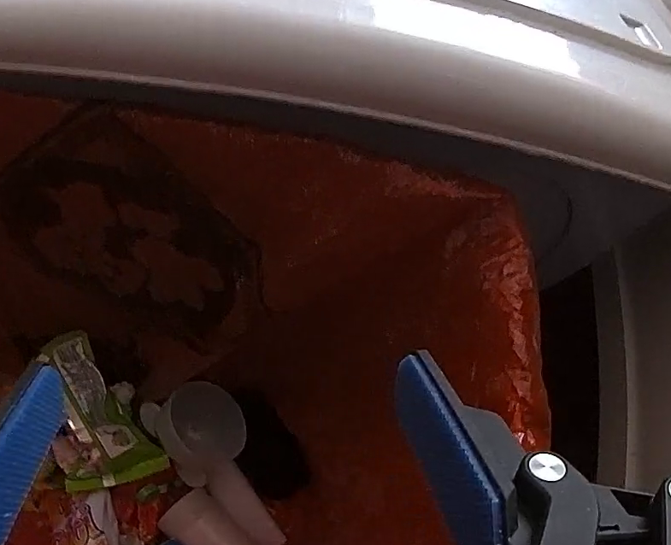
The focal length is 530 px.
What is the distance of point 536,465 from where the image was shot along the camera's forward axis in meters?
0.075

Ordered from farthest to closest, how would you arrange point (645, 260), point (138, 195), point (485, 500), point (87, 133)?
1. point (645, 260)
2. point (138, 195)
3. point (87, 133)
4. point (485, 500)

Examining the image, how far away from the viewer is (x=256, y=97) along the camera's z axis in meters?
0.171

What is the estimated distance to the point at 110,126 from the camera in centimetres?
19.9

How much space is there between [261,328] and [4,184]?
158 millimetres

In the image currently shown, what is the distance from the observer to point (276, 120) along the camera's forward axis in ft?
0.642

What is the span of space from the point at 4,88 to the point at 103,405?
244 millimetres

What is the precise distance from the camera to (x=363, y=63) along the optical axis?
0.165 m

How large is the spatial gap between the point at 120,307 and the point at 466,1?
265mm

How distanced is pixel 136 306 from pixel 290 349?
101mm

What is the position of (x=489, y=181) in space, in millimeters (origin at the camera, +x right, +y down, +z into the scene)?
(66, -37, 216)

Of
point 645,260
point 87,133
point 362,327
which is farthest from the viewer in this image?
point 645,260

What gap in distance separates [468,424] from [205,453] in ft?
1.065

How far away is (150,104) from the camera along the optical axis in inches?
7.62

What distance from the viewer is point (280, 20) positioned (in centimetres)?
16.1

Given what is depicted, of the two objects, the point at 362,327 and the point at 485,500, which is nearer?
the point at 485,500

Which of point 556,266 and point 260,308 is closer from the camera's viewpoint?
point 260,308

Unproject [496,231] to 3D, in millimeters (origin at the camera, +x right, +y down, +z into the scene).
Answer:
(66, -15, 207)

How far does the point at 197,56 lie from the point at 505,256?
0.136 m

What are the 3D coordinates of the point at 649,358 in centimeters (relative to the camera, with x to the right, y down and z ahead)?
(25.3, 7.1, 36.2)

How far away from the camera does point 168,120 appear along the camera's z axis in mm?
194

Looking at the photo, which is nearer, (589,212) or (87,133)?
(87,133)

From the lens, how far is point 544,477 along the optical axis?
72 mm
